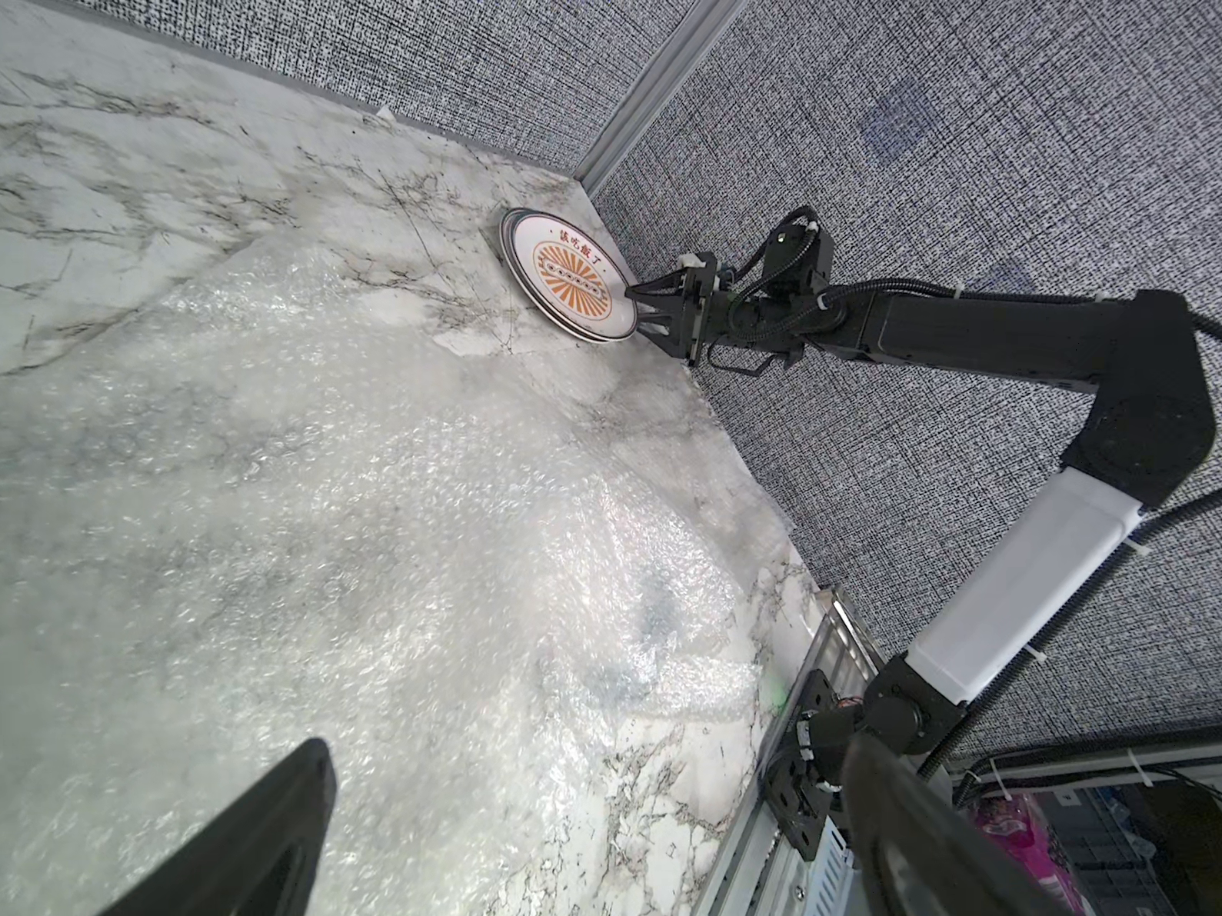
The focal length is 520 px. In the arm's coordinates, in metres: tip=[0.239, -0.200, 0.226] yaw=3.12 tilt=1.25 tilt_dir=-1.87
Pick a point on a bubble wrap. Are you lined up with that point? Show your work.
Bubble wrap: pixel (237, 536)
Where the gripper would land if lowered vertically: (256, 847)
Offset right in the image ≈ -0.056 m
Offset up in the image ≈ 0.124 m
Image right, in the arm's axes = (cos(yaw), sin(yaw)) = (cos(3.12), sin(3.12)) = (-1.000, 0.022)
Image up, in the arm's axes = (-sin(yaw), cos(yaw)) = (-0.022, -1.000)
Move = offset right × image right + offset up × image up = -0.056 × (-1.000, 0.022) + 0.124 × (-0.022, -1.000) = (0.053, -0.125) m
Goal = tip + move = (0.239, -0.200) + (0.053, -0.125) = (0.292, -0.325) m
Distance to move = √(0.053² + (-0.125)²) = 0.136 m
Lined up (within 0.02 m)? 0.136 ≥ 0.02, so no
